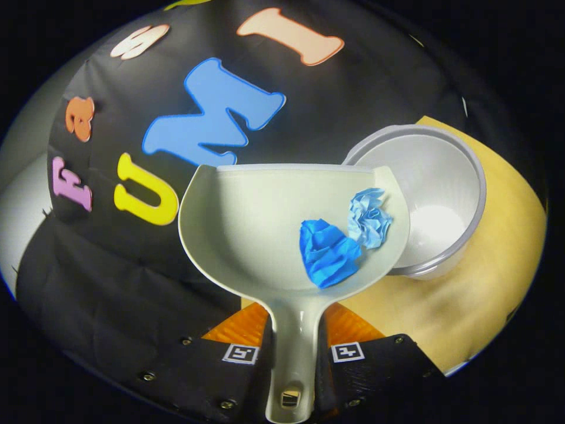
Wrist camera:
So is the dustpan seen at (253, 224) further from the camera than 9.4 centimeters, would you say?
yes
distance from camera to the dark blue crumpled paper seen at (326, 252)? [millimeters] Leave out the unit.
144
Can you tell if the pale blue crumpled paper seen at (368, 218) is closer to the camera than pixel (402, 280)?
yes
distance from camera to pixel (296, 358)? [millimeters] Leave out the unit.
78
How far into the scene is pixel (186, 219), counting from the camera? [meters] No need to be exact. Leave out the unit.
0.14
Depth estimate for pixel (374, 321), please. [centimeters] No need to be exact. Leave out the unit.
32
